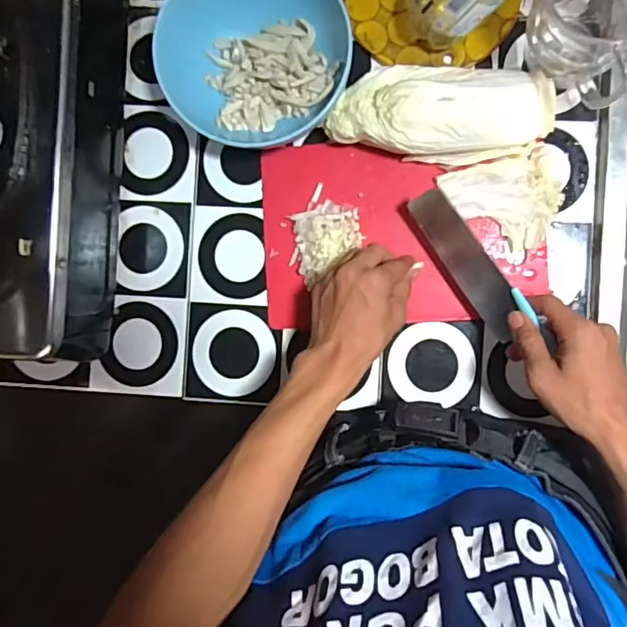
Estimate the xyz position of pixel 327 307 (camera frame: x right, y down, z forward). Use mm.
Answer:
(14, -6, 427)

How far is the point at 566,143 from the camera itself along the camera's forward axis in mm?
462

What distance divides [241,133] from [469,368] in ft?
1.04

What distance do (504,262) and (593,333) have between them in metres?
0.14

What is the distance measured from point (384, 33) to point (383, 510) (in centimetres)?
42.4

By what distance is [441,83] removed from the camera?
0.42m

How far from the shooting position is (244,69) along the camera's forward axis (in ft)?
1.57

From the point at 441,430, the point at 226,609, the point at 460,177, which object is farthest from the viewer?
the point at 460,177

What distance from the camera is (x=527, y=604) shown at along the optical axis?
10.21 inches

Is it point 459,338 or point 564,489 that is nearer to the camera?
point 564,489

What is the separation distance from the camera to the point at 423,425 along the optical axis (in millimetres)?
417

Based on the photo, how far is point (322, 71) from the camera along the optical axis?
0.47 metres

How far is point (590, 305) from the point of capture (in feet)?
1.52

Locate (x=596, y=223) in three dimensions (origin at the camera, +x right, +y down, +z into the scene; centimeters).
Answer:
(27.1, -8.6, 45.7)

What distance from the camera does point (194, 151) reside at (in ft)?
1.75

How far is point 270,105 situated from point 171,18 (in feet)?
0.36

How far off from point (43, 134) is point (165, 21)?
144mm

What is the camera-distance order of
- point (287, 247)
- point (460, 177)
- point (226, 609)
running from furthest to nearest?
point (287, 247) → point (460, 177) → point (226, 609)

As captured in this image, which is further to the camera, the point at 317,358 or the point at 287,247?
the point at 287,247

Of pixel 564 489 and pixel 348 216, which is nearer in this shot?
pixel 564 489

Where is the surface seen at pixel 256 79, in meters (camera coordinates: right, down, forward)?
(-0.051, -0.222, 0.481)

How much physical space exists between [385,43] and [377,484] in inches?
15.76

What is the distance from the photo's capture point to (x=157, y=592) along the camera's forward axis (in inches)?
13.33
